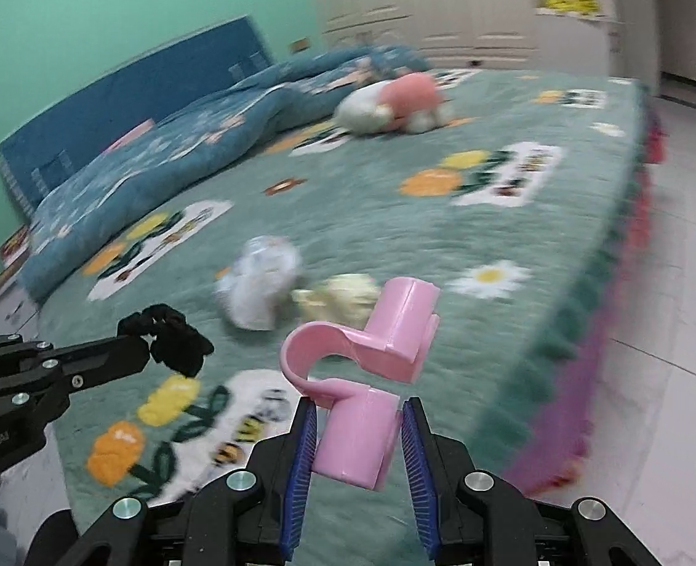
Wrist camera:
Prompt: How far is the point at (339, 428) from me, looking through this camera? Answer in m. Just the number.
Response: 0.098

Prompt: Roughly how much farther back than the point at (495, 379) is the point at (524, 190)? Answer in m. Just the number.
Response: 0.215

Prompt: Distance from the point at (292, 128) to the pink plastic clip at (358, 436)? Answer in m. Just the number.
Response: 1.198

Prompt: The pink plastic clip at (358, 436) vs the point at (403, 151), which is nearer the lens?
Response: pink plastic clip at (358, 436)

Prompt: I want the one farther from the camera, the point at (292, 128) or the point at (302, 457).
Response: point at (292, 128)

